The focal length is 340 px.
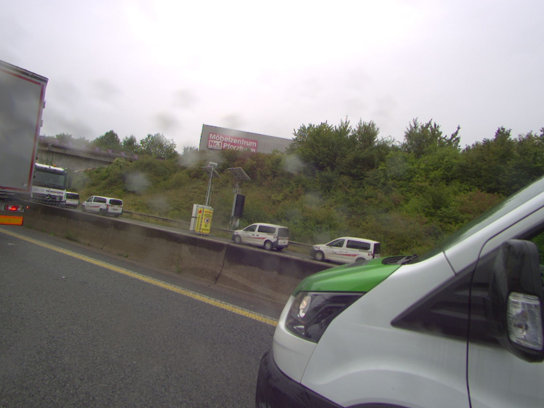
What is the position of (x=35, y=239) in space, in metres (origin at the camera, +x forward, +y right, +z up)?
(8.63, -6.18, -0.89)

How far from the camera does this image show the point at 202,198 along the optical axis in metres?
36.1

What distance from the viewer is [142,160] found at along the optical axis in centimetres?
4991

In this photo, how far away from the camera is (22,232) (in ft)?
31.9

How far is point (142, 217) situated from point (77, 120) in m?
28.5

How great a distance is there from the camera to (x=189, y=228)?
28360mm

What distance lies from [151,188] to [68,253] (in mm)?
41876

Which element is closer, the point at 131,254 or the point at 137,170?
the point at 131,254

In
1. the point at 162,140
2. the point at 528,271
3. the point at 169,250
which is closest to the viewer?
the point at 528,271

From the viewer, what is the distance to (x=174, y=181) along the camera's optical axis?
48753 mm

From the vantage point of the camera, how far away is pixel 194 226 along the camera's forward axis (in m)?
28.8

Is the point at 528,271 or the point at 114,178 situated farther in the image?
the point at 114,178

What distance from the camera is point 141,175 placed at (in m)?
48.6

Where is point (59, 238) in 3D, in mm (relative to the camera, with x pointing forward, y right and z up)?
(9674, -6202, -961)

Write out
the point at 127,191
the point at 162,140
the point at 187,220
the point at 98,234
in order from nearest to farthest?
the point at 98,234 < the point at 187,220 < the point at 127,191 < the point at 162,140

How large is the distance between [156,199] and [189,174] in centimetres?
887

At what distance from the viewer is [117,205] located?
34.5m

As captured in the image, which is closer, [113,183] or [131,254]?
[131,254]

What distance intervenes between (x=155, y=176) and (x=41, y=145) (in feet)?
130

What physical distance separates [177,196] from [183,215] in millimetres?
10862

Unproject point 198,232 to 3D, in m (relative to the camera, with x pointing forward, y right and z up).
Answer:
(28.17, -6.26, -2.28)

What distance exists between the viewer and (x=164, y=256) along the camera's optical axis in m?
7.73

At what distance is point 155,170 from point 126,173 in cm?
441
